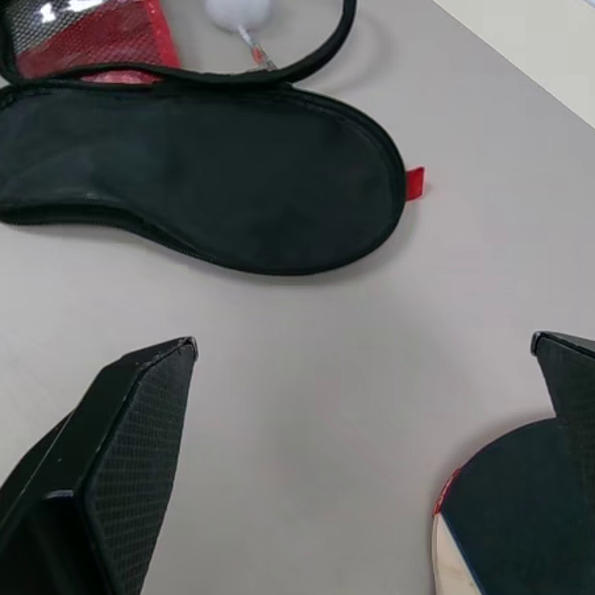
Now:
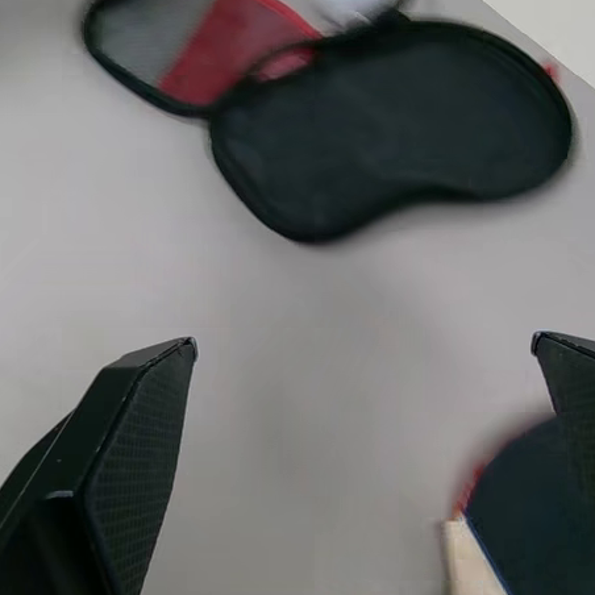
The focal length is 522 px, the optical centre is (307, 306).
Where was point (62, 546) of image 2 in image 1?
on the gripper
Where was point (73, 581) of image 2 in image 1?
on the gripper
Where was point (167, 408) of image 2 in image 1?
on the gripper
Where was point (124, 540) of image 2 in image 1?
on the gripper
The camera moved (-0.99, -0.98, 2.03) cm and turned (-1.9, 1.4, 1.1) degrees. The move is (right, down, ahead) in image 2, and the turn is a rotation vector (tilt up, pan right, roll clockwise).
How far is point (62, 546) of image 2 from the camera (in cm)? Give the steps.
In image 1: it moves with the camera, so can't triangulate
Depth ~ 6.1 cm
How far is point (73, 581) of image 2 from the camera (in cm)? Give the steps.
In image 1: it moves with the camera, so can't triangulate
Depth ~ 6.3 cm
